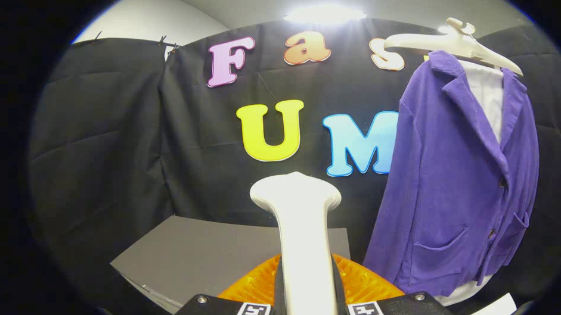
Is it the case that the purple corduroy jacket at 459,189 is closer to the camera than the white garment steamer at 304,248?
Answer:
No.
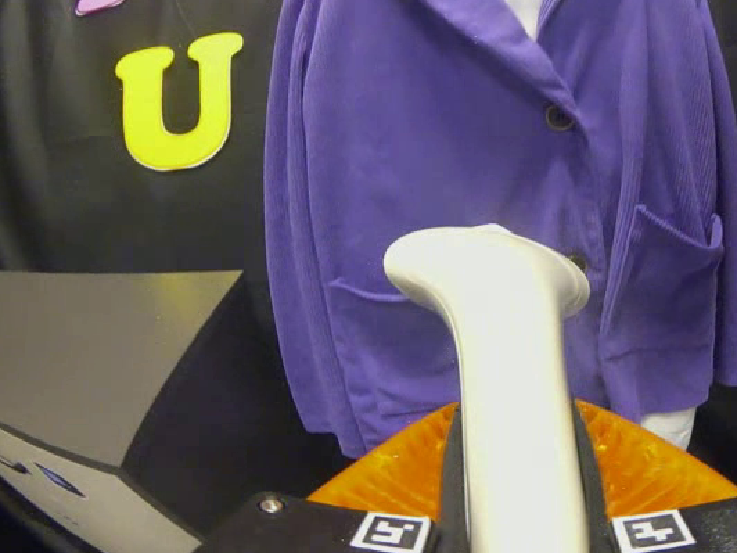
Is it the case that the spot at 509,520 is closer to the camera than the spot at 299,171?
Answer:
Yes.
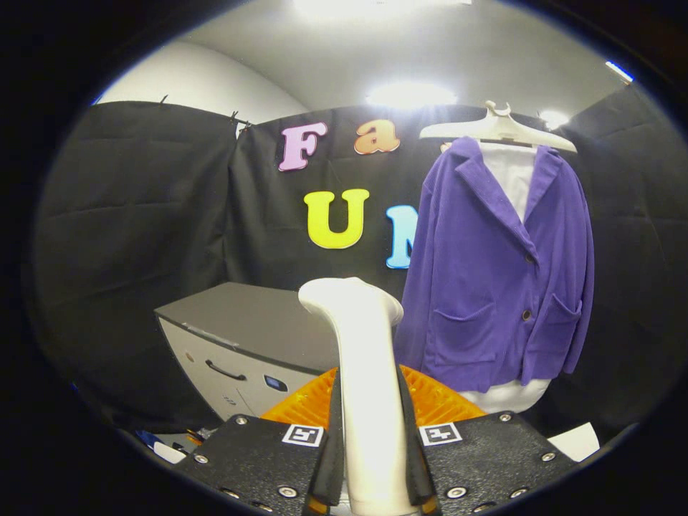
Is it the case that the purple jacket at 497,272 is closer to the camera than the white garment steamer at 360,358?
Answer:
No.
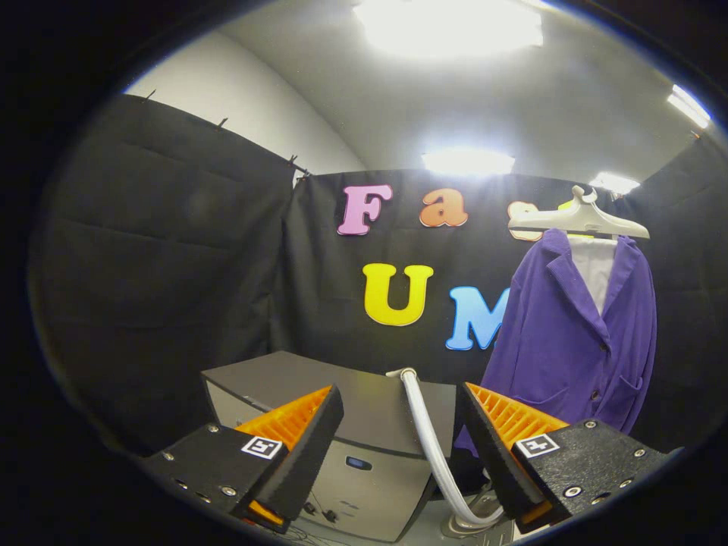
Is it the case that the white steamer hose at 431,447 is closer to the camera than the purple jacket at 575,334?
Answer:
Yes.
